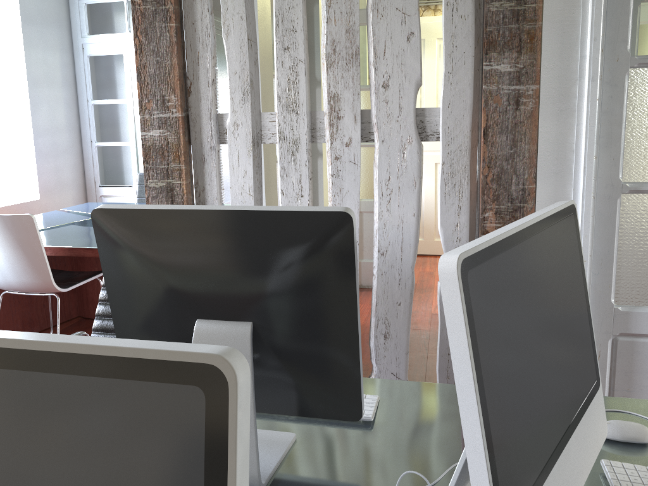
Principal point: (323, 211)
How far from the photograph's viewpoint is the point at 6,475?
0.38m

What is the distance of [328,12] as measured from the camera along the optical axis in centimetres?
199

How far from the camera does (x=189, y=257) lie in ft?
3.22

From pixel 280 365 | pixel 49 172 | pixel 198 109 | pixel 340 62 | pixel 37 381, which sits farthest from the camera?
pixel 49 172

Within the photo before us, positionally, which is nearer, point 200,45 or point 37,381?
point 37,381

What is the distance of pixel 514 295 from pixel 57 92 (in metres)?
5.75

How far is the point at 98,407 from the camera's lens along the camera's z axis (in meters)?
0.37

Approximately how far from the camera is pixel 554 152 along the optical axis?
1862 mm

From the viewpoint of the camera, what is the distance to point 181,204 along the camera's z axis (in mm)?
2190

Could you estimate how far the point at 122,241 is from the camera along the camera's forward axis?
3.31ft

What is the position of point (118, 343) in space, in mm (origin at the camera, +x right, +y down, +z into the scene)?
(-138, 88, 375)

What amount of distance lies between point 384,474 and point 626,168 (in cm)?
141

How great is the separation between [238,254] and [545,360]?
51 cm

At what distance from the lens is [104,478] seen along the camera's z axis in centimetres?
37

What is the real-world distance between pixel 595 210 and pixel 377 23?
984mm

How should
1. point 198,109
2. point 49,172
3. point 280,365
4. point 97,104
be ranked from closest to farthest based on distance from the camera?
point 280,365, point 198,109, point 49,172, point 97,104

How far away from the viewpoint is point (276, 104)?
210 cm

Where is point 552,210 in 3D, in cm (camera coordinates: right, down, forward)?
(35, 0, 85)

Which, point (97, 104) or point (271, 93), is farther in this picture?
point (97, 104)

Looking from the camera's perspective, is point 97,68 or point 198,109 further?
point 97,68

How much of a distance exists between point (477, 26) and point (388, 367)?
1.29m

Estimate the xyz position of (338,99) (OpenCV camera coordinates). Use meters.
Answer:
(0.05, -0.41, 2.03)

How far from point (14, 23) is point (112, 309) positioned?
5.00 meters
